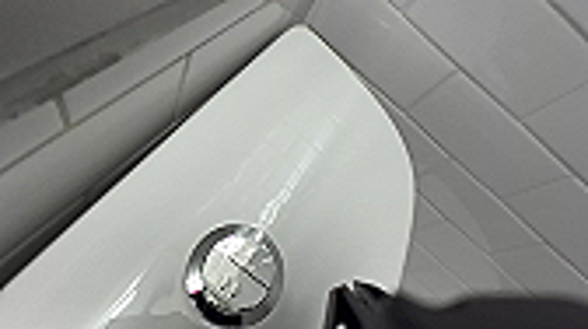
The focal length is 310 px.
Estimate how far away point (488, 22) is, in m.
0.270
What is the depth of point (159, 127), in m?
0.243
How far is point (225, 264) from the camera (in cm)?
18.6
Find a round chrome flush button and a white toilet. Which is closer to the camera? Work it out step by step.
Round chrome flush button: at (236, 264), depth: about 18.8 cm
White toilet: at (281, 162), depth: about 23.1 cm
Comparison: 18.8 < 23.1
Answer: round chrome flush button
